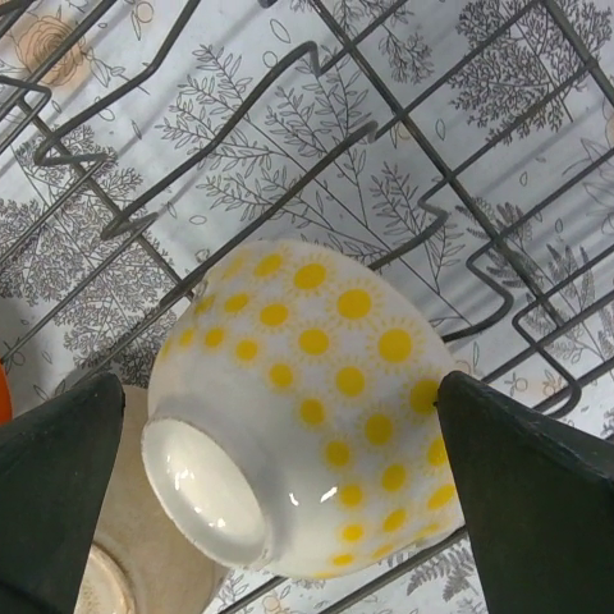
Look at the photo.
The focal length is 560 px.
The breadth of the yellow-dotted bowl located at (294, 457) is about 7.7 cm.
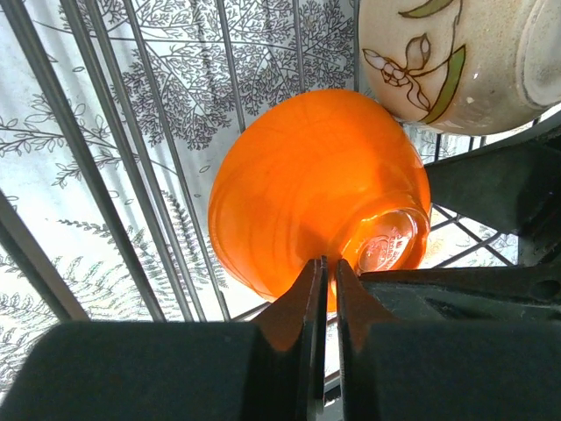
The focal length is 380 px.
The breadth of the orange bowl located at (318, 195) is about 9.6 cm.
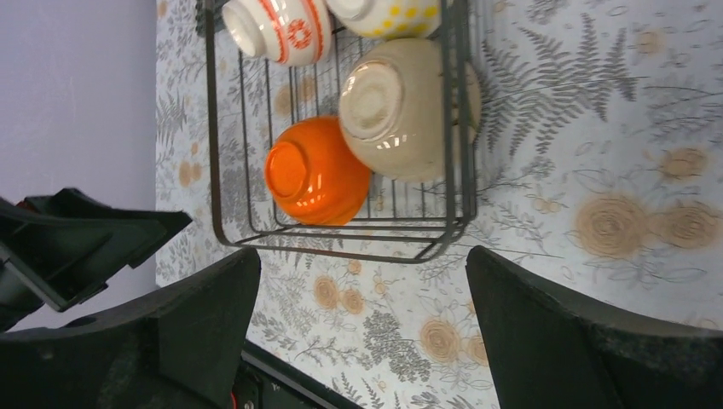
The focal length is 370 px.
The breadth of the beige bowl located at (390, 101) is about 7.9 cm.
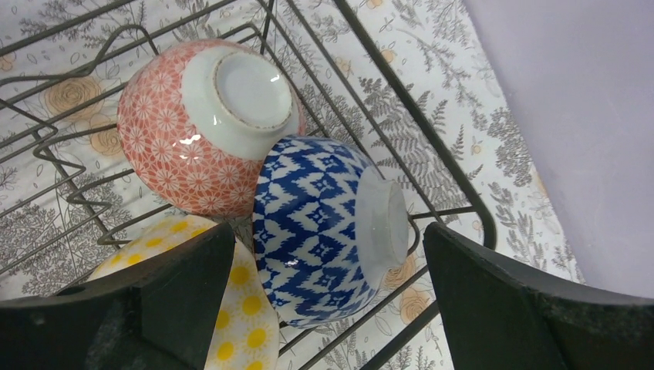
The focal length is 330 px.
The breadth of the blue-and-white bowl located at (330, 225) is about 8.0 cm.
